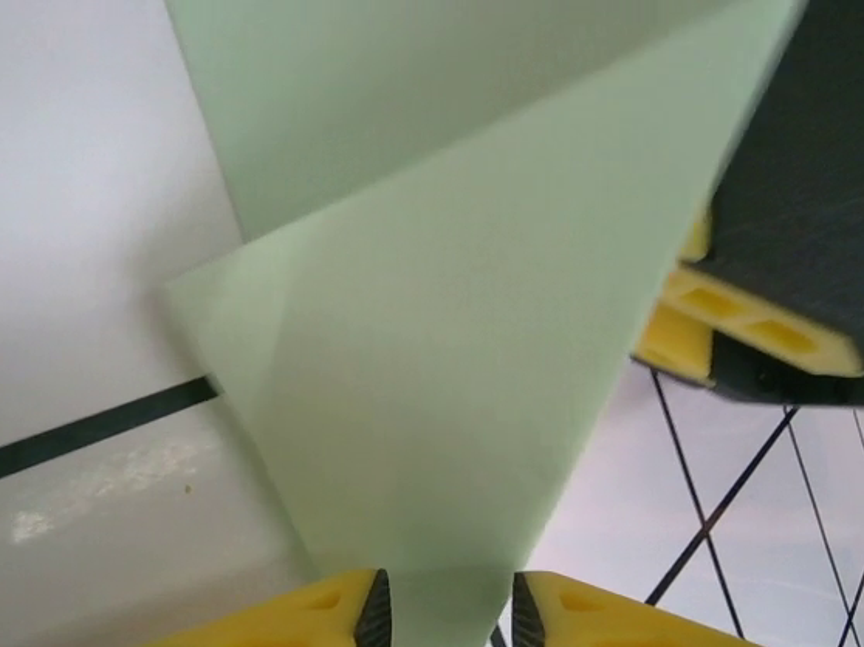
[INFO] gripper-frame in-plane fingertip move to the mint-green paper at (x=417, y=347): 0.2 in left, 1.4 in up.
